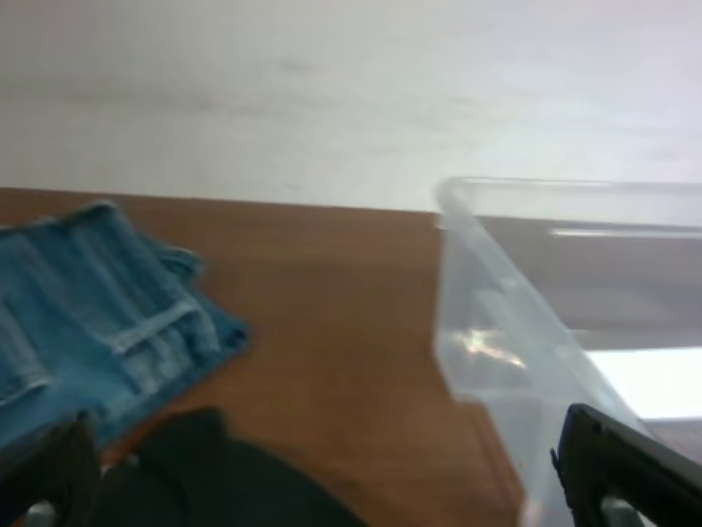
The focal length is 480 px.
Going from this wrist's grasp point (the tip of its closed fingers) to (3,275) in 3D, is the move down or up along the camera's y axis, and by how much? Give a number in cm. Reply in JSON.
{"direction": "up", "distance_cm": 2.5}

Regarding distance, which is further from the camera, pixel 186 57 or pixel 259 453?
pixel 186 57

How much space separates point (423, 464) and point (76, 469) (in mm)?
244

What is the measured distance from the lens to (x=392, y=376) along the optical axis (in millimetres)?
360

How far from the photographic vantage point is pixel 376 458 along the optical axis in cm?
29.4

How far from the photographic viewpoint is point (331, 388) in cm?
34.4

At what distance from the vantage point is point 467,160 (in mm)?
615

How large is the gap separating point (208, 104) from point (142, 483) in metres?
0.450

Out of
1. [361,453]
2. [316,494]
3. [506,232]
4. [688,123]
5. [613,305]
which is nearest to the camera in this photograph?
[316,494]

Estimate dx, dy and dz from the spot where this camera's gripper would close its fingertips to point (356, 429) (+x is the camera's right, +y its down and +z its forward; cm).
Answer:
(0.8, 7.5, 21.7)

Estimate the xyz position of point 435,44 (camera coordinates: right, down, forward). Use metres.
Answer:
(0.096, -0.251, 0.546)

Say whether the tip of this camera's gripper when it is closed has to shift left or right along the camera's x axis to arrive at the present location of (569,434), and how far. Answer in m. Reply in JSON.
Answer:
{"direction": "right", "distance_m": 0.047}

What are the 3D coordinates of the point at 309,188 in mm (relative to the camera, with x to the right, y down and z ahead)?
(-56, -99, 627)

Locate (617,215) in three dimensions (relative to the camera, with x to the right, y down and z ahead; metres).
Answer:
(0.203, -0.036, 0.367)

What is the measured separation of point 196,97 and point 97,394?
0.405 meters

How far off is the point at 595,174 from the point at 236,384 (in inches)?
21.02

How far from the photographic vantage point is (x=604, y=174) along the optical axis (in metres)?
0.627

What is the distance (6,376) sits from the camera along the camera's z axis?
0.273 m

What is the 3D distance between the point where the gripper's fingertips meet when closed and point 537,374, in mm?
122

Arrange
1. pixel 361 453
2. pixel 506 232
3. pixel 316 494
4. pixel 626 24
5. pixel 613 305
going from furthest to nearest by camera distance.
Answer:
pixel 626 24 → pixel 613 305 → pixel 506 232 → pixel 361 453 → pixel 316 494

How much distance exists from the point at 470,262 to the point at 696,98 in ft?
1.656

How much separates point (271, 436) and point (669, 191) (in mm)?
336

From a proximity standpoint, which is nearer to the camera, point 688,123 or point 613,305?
point 613,305

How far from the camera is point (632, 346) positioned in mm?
406

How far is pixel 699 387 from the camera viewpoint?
0.370 m

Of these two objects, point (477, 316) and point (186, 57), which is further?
point (186, 57)

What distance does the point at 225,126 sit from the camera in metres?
0.586
